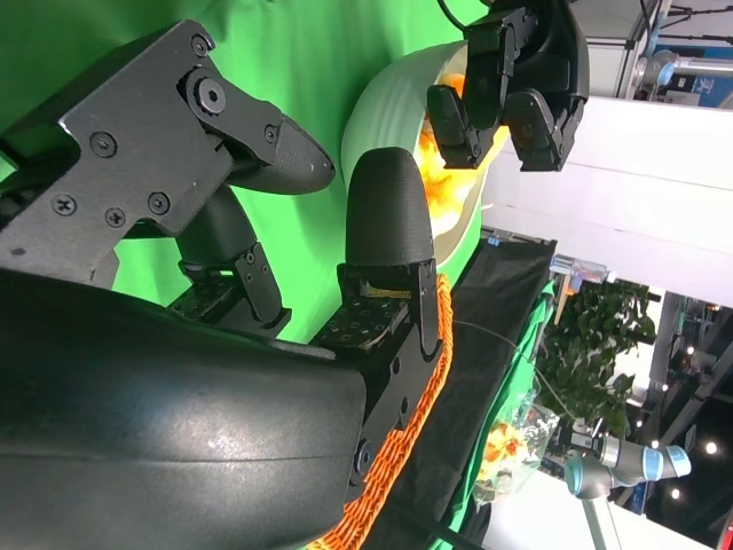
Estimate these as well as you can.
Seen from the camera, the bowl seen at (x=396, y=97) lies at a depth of 0.3 metres.
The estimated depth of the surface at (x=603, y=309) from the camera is 5.0 metres.
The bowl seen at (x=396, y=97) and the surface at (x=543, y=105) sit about 0.1 metres from each other.
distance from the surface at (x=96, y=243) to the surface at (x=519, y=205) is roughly 3.1 metres
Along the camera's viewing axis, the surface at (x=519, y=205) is 3.0 metres out.
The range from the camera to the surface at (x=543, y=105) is 0.3 metres.
